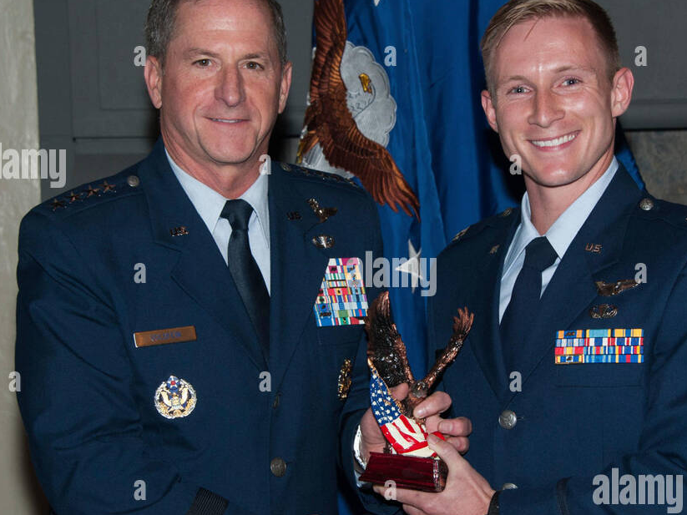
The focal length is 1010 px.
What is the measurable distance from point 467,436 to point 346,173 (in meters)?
1.08

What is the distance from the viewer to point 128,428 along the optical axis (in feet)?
5.97

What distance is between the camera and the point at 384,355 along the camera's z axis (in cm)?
175

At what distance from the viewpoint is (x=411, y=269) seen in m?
2.72

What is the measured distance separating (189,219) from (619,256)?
795mm

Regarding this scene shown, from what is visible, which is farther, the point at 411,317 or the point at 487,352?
the point at 411,317

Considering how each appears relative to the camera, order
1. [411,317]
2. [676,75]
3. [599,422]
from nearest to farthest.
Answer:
[599,422], [411,317], [676,75]

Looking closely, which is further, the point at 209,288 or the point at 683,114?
the point at 683,114

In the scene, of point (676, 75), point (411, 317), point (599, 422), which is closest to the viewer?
point (599, 422)

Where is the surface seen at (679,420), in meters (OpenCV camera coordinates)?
(0.55, 0.26, 1.61)

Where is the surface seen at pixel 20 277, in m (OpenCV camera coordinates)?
(-0.59, 0.04, 1.88)

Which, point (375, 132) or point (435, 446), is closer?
point (435, 446)

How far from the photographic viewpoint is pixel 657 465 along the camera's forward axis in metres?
1.62

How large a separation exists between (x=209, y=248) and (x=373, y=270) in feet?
1.33

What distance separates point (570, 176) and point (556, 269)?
17 cm

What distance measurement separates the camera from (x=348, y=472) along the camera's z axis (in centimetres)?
203

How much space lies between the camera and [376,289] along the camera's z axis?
2.18 meters

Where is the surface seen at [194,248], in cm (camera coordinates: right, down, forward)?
(-28, -2, 190)

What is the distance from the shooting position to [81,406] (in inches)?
69.8

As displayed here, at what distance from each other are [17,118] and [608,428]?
8.86ft

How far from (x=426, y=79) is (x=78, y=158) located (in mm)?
1381

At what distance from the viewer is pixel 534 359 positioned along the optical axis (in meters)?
1.77

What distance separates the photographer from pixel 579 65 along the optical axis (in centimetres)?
180
